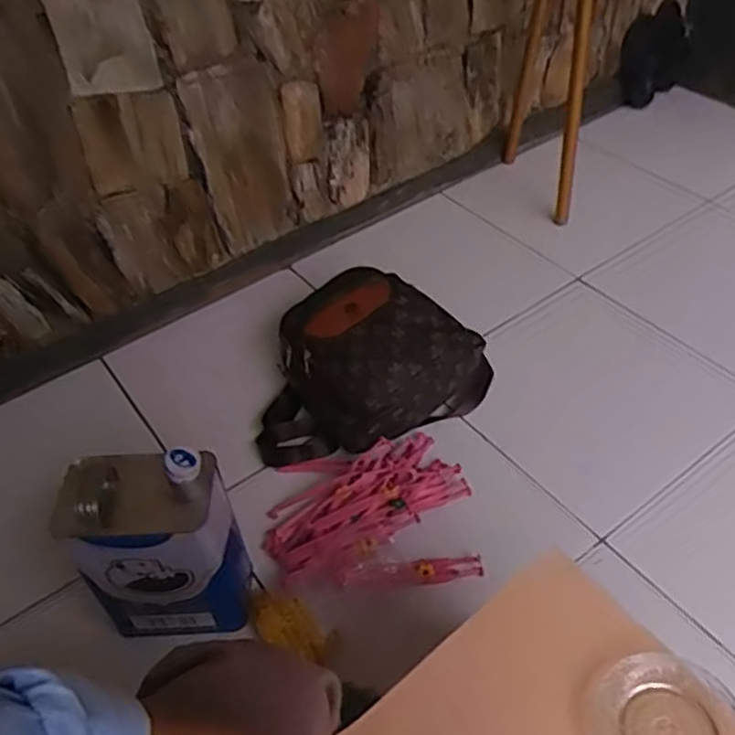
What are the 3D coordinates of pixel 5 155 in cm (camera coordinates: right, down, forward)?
(-50.3, -29.5, 99.4)

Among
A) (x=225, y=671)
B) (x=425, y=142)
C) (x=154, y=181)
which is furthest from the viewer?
(x=425, y=142)

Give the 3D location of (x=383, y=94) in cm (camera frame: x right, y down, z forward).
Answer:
(2.9, -48.8, 127.7)

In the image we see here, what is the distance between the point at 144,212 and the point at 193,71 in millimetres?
231

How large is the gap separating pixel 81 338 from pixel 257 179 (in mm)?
397

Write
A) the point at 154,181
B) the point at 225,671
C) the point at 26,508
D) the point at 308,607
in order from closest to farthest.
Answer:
the point at 225,671
the point at 308,607
the point at 154,181
the point at 26,508

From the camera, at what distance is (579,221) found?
1396 mm

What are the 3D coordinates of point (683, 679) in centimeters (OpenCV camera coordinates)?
(25.6, 25.3, 57.9)

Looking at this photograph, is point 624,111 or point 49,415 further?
point 624,111

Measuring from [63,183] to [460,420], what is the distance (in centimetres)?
68.5

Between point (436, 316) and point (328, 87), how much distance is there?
47.0cm

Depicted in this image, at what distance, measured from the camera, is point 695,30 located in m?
1.627

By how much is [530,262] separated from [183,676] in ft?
3.686

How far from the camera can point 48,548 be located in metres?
1.270

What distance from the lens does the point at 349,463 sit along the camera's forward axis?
992 millimetres

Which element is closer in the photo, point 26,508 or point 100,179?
point 100,179

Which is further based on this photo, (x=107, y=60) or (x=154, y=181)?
(x=154, y=181)

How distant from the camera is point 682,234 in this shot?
1.376 m

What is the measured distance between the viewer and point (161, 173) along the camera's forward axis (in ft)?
3.643

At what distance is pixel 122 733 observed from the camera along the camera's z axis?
1.030ft

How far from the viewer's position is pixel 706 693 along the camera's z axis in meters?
0.573

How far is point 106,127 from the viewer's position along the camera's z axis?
1023 mm

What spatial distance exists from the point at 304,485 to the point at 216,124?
0.588 meters
